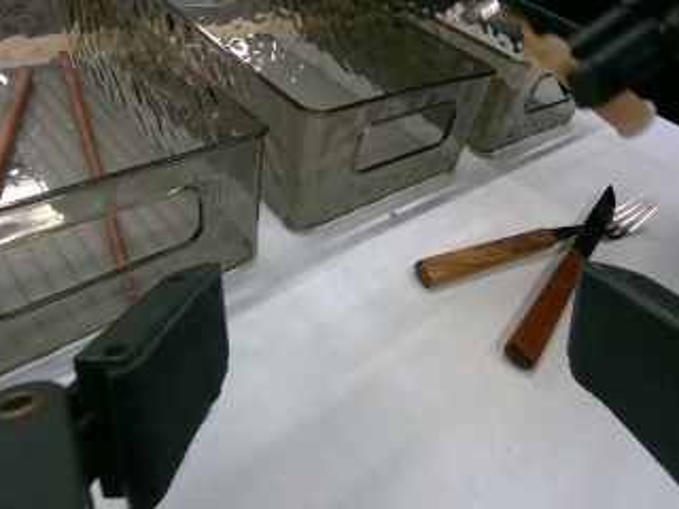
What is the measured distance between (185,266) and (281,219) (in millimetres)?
74

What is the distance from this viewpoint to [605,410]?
0.683 ft

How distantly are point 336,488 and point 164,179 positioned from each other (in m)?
0.130

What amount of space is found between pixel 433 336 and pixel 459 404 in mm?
36

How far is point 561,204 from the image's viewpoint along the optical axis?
33.1 centimetres

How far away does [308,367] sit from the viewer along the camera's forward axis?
0.203 m

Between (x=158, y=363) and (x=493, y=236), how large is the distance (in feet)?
0.838

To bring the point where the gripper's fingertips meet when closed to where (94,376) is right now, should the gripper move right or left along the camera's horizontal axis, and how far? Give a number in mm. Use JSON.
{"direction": "left", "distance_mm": 49}

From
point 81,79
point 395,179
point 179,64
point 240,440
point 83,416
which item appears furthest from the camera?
point 81,79

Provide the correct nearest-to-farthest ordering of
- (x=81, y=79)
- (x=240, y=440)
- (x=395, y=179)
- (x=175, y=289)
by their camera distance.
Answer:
1. (x=175, y=289)
2. (x=240, y=440)
3. (x=395, y=179)
4. (x=81, y=79)

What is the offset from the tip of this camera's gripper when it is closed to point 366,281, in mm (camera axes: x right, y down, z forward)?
(-2, 8, 134)

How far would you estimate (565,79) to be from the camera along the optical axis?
0.208m

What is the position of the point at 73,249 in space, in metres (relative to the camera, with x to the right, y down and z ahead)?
(-0.121, -0.002, 0.213)

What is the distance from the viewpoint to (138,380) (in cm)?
6.4

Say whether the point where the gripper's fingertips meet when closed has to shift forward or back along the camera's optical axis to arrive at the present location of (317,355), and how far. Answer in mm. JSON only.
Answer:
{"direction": "forward", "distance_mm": 96}

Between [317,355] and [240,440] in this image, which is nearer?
[240,440]

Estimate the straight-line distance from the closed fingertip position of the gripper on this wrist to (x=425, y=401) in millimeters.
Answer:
107

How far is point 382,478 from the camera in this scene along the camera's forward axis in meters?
0.173

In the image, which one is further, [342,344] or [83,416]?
[342,344]

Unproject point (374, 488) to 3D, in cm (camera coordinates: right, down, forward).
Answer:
(1.3, 8.7, 17.0)

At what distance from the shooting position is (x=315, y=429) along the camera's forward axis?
18.3 centimetres

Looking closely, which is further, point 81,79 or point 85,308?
point 81,79

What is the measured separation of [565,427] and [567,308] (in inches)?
2.99

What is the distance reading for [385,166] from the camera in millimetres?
276

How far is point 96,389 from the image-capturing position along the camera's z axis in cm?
6.4

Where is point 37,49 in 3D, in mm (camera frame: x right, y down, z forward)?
(-221, -150, 344)

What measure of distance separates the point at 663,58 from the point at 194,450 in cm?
25.5
